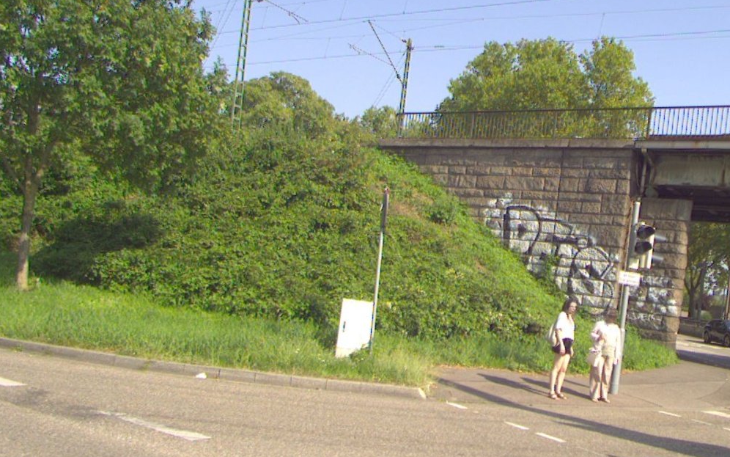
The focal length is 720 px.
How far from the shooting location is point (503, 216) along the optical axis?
24.2 metres

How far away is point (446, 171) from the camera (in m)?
25.9

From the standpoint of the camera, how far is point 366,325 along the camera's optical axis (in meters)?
12.9

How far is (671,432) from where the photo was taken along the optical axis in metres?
9.57

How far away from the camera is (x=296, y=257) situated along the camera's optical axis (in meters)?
18.5

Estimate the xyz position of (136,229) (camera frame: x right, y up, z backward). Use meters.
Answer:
(-5.97, -0.09, -20.60)

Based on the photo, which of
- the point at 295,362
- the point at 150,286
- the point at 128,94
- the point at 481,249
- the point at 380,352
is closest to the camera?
the point at 295,362

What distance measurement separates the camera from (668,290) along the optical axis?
20618 millimetres

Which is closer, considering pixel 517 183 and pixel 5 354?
pixel 5 354

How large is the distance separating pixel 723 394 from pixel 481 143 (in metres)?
13.0

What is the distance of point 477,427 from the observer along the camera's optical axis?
8745mm

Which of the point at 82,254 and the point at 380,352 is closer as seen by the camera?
the point at 380,352

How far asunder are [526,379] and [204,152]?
370 inches

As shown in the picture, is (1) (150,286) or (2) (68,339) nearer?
(2) (68,339)

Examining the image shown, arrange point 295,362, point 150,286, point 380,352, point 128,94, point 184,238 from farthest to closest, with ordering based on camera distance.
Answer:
point 184,238, point 150,286, point 128,94, point 380,352, point 295,362

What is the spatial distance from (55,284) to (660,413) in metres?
14.5

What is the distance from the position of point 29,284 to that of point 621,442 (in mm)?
13581

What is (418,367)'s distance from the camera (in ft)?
36.3

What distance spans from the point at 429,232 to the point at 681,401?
9.59m

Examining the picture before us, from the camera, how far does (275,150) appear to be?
23806 mm

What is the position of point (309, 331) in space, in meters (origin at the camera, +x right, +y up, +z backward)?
(-1.06, -1.98, -14.59)

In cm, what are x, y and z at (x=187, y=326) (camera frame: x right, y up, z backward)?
(-324, -177, -1406)

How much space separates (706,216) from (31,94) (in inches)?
880
